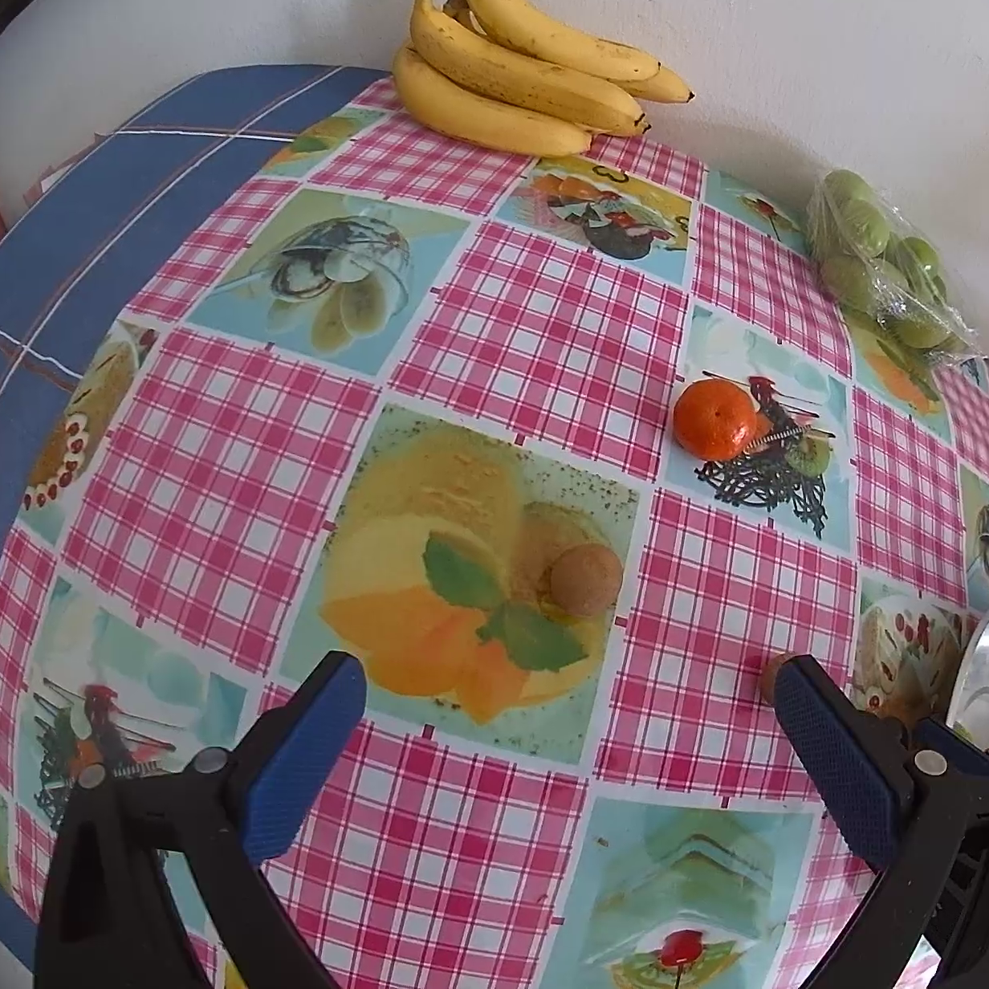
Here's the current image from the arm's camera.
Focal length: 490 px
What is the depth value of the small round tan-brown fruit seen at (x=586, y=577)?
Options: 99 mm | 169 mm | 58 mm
169 mm
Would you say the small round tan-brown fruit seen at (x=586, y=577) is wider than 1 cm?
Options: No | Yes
Yes
